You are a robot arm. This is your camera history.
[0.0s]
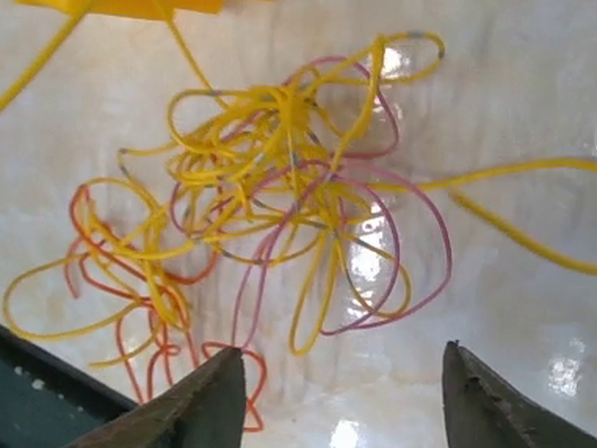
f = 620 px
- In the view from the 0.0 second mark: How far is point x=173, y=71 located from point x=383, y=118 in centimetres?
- 9.0 cm.
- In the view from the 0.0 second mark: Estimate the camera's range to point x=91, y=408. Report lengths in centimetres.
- 31.3 cm.
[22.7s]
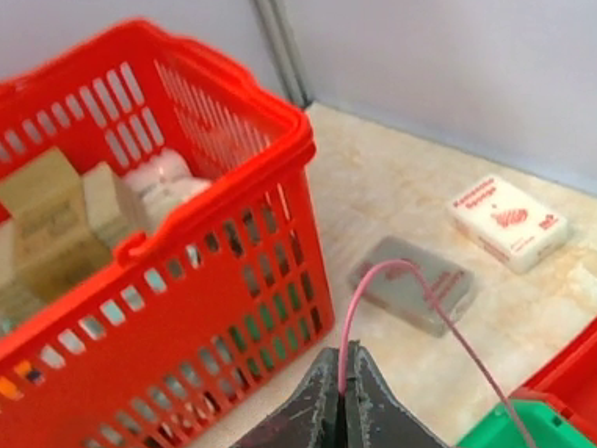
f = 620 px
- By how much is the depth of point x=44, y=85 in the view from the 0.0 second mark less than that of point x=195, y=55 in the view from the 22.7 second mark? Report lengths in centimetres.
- 26.5 cm.
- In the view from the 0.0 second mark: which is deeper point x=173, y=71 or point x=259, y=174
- Point x=173, y=71.
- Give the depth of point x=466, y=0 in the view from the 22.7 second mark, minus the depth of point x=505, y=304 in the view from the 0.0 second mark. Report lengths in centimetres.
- 44.4 cm.
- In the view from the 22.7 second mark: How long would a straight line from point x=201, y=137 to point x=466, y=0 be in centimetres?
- 29.7 cm.
